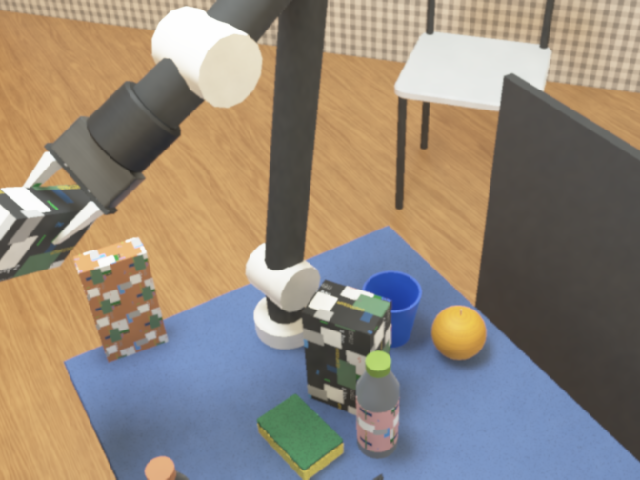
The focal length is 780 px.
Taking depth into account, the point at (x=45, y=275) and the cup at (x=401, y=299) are 1627 millimetres apart.
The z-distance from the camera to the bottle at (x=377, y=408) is 921 millimetres.
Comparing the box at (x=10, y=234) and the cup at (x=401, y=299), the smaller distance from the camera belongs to the box.
